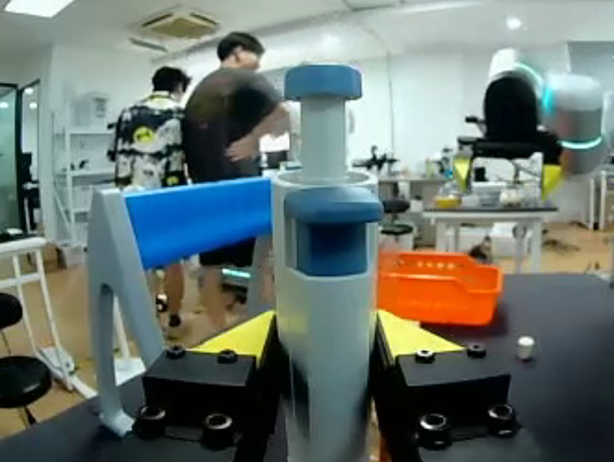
Between the pipette near (323, 336) and point (156, 23), the greater distance from the camera belongs to point (156, 23).
Between point (470, 102) and point (520, 99), the greater distance from the camera belongs to point (470, 102).
Between point (134, 308) and point (188, 253), the greater distance from the camera belongs to point (188, 253).
Point (449, 19) is at a depth of 3.71 m.
A string stretched from the pipette near (323, 336) to point (470, 102) would measure 5.40 m.
The distance between the lens and point (56, 266) is 3.67 m.
distance from point (188, 253) to point (520, 99) is roughly 0.41 m
The Euclidean distance from point (56, 266) to point (449, 19) measures 5.14 m.
